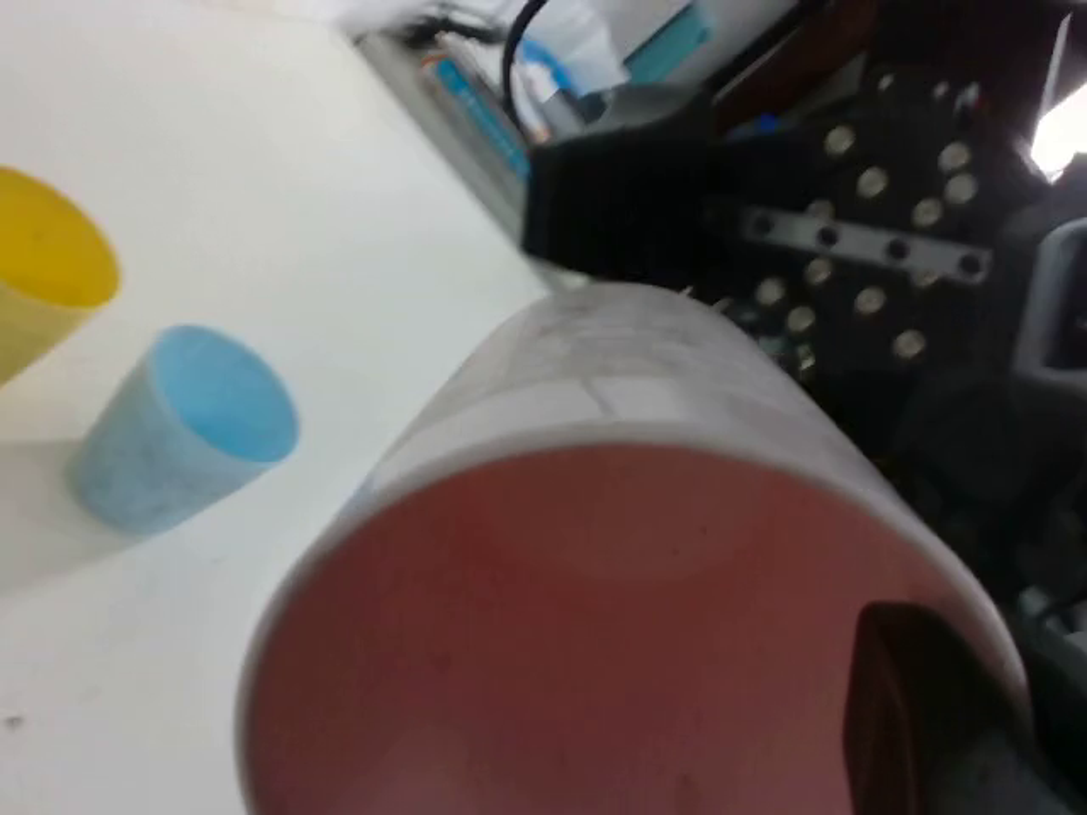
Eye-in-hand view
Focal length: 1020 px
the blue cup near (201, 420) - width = 69mm
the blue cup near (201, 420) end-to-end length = 105mm
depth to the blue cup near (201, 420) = 486mm
